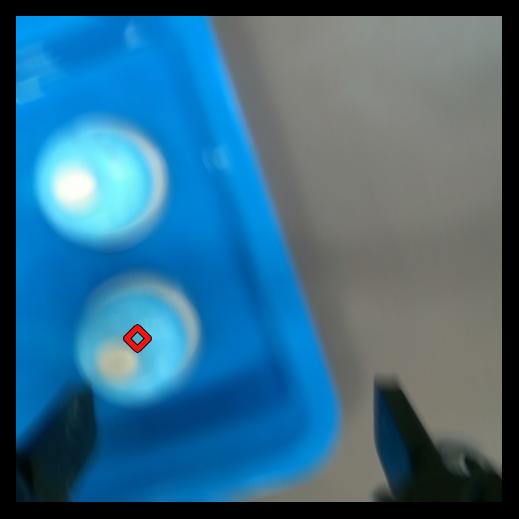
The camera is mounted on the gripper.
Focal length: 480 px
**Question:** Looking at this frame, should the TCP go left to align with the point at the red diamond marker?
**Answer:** Yep.

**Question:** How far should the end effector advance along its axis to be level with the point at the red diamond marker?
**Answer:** Approximately 71 millimetres.

